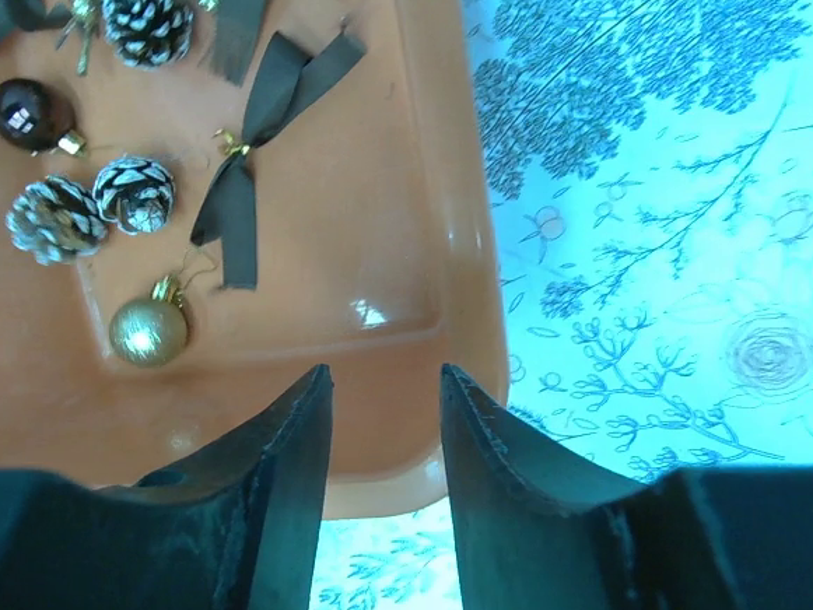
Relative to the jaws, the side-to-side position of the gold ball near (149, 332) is 5.0 inches to the left.
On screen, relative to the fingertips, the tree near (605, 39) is higher.
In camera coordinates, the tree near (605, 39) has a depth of 8.8 inches.
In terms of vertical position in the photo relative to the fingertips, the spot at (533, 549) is further down.
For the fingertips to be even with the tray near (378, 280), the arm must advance 4.1 inches.
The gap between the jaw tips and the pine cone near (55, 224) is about 9.0 inches.
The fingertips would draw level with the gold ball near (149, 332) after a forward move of 3.9 inches.
